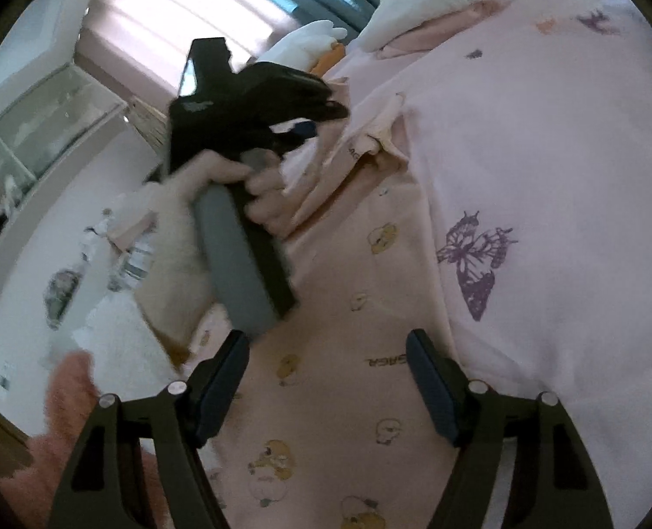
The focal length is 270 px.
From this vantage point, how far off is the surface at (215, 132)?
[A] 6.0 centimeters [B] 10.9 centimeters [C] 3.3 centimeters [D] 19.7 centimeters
B
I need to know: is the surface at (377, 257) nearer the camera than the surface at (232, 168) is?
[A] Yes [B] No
B
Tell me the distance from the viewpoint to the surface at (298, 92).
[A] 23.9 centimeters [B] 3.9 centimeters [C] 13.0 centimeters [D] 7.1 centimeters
C
